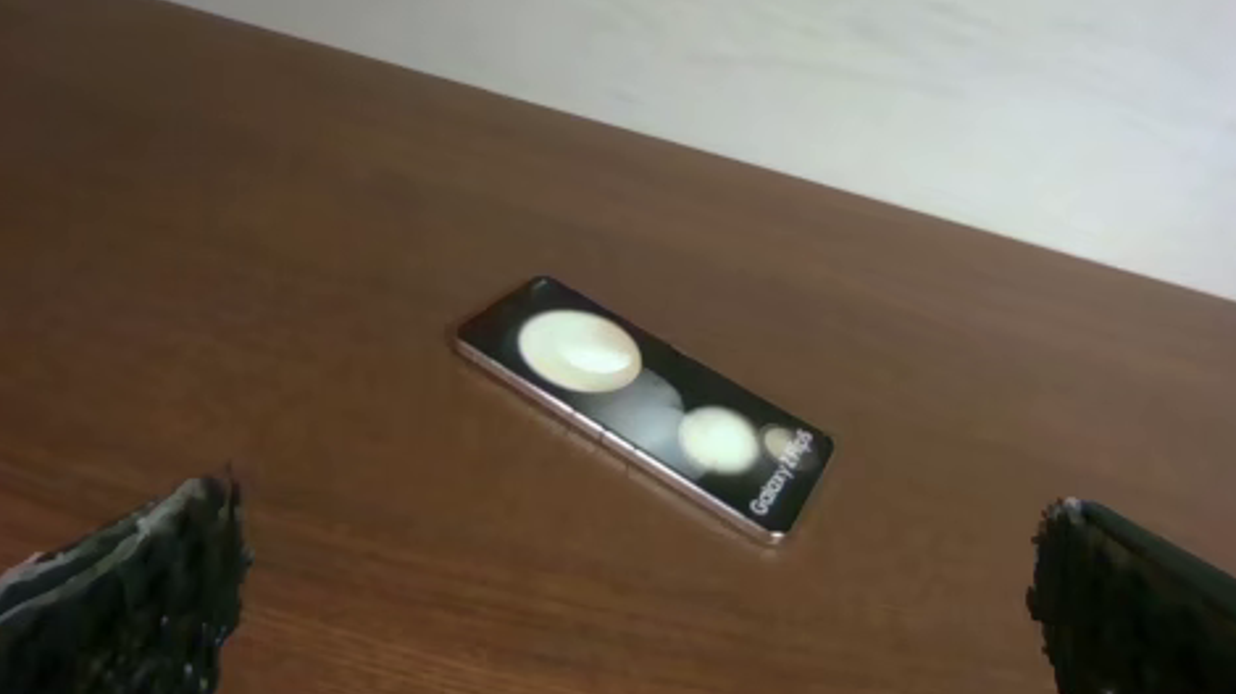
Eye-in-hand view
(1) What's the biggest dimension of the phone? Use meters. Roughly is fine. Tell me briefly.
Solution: The actual length of the phone is close to 0.16 m.
